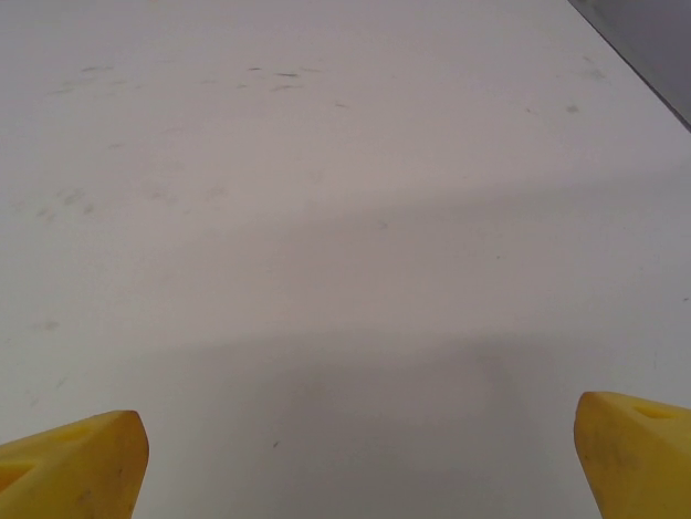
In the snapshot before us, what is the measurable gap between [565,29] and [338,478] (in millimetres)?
343

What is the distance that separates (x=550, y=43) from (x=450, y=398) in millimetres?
274

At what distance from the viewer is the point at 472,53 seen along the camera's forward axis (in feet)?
0.99

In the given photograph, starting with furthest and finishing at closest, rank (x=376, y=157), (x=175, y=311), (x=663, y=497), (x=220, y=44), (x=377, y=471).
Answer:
(x=220, y=44)
(x=376, y=157)
(x=175, y=311)
(x=377, y=471)
(x=663, y=497)

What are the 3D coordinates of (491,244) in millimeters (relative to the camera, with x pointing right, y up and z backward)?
(68, 7, -201)

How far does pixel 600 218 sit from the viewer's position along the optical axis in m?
0.21

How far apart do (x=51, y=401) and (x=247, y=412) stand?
0.249 ft

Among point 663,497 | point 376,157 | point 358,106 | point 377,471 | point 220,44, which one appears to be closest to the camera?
point 663,497

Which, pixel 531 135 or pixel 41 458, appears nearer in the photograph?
pixel 41 458

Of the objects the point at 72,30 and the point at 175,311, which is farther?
the point at 72,30

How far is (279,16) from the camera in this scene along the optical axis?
340 mm

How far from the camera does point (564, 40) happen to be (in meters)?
0.31

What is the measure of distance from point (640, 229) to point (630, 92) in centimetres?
11.9

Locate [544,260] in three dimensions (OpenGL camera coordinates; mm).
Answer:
(90, 0, -195)

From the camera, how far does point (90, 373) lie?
169 mm

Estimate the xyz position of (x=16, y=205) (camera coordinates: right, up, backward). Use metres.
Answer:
(-0.174, 0.029, -0.225)

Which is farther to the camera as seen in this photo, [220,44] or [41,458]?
[220,44]

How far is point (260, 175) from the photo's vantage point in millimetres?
233

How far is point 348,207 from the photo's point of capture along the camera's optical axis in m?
0.22

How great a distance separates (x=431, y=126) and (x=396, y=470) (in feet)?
0.61

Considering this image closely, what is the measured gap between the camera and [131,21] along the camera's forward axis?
34.1cm

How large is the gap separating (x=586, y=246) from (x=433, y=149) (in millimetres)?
93

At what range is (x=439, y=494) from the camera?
0.464 feet
